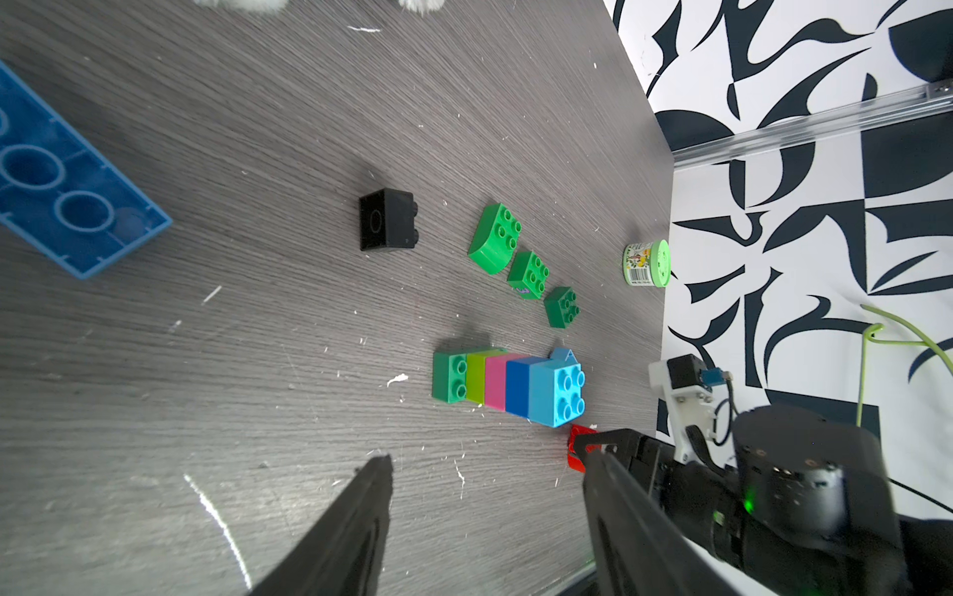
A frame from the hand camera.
**Question:** Along the approach axis only, how far from the fingertips to the small blue brick at [517, 367] (centimetres)? A rough figure will do.
**Answer:** Roughly 11 cm.

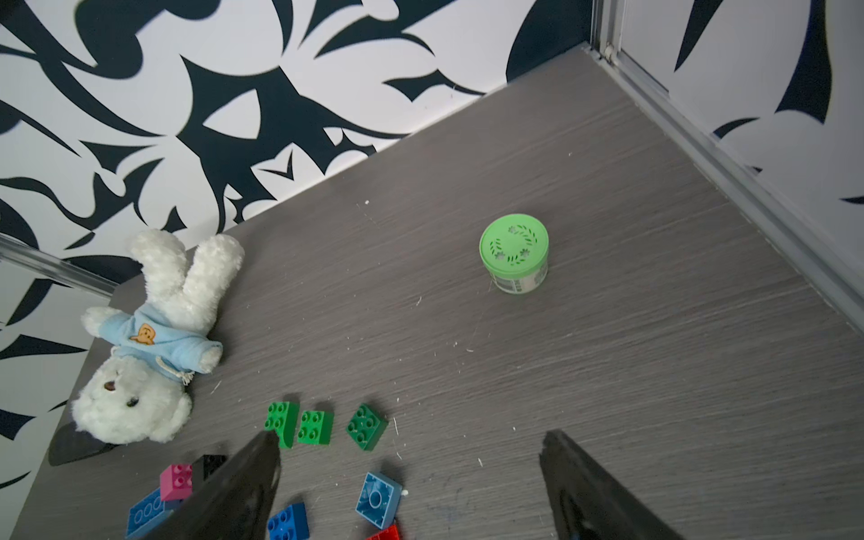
**Question:** Along the approach axis only, how far from the fingertips to the green brick at [364, 428] (centimetres)? A rough figure will do.
**Answer:** Roughly 15 cm.

